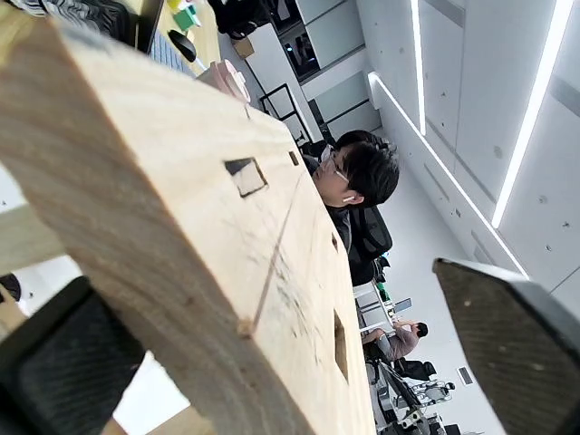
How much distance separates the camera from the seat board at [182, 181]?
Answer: It's 48 millimetres away.
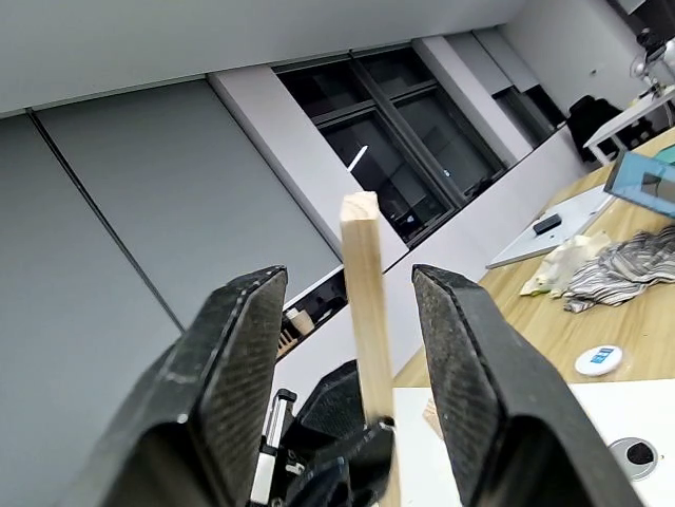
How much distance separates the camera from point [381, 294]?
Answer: It's 113 millimetres away.
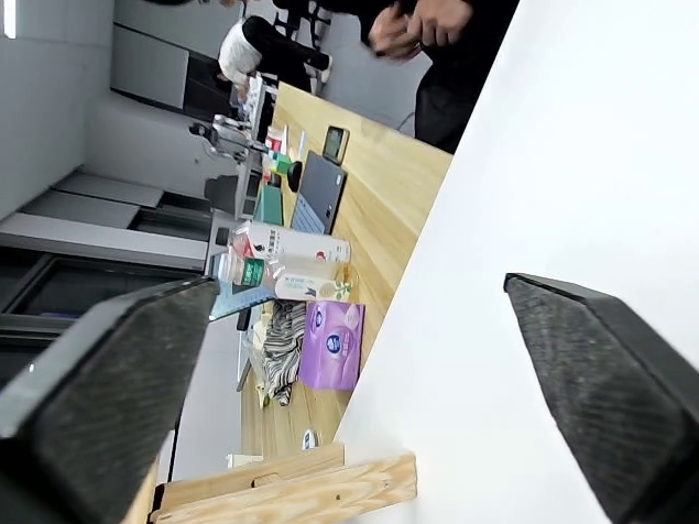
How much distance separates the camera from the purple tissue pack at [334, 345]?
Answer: It's 474 millimetres away.
